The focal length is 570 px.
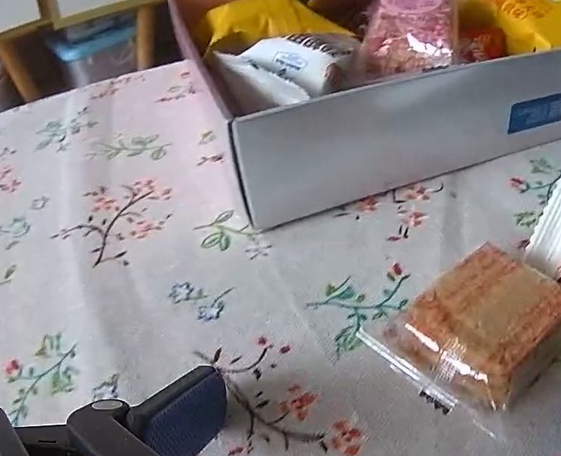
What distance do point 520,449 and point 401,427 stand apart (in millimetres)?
32

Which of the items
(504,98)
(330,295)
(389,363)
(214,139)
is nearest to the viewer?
(389,363)

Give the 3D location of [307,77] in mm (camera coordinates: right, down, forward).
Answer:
(9, -57, 210)

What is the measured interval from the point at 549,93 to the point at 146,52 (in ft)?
3.236

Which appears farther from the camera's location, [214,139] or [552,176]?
[214,139]

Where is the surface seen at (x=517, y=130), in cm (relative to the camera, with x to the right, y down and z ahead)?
(9.6, -4.1, 21.8)

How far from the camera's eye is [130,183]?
25.4 cm

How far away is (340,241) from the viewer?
0.672ft

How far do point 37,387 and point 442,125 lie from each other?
0.565ft

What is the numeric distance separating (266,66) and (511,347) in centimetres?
15.3

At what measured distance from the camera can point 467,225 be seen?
0.200 metres

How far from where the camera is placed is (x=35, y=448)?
8.7cm

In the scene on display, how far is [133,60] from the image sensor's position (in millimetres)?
1091

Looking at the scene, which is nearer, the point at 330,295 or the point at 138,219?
the point at 330,295

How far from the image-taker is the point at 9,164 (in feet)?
0.948

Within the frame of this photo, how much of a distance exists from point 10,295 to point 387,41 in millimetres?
181

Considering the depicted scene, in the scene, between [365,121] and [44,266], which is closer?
[365,121]

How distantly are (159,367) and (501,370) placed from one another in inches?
4.01

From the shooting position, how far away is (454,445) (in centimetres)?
13.6

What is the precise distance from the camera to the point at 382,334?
16.9cm

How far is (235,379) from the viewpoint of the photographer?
165 mm

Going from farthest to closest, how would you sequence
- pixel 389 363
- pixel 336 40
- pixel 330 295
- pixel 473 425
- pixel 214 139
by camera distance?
pixel 214 139
pixel 336 40
pixel 330 295
pixel 389 363
pixel 473 425

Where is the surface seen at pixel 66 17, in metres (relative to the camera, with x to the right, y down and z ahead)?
(-0.408, -0.378, 0.951)
